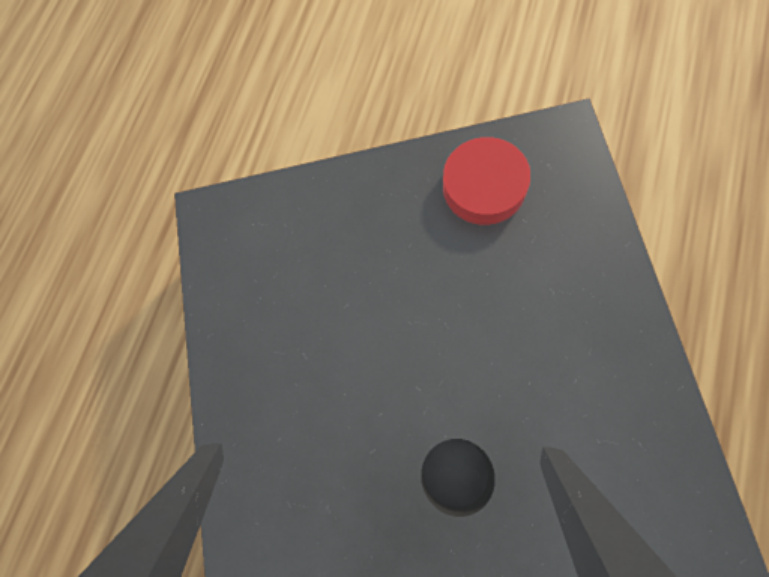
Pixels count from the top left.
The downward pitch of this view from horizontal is 73°.
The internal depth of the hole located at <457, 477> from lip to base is 25 mm.
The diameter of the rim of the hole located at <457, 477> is 25 mm.
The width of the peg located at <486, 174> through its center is 32 mm.
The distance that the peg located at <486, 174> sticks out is 9 mm.
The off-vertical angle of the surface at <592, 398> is 90°.
